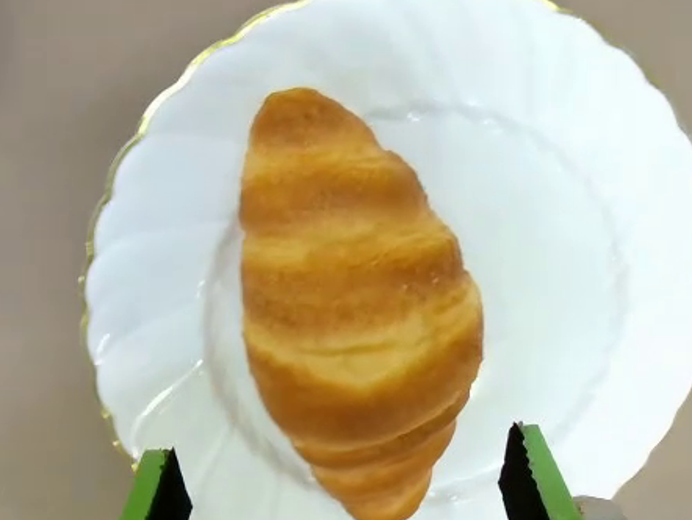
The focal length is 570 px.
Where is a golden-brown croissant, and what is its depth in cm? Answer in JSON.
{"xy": [354, 315], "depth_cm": 13.9}
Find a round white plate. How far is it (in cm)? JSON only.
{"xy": [611, 196], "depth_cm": 16.4}
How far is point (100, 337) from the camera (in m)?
0.18
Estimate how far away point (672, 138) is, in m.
0.15
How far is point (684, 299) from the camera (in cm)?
17.4
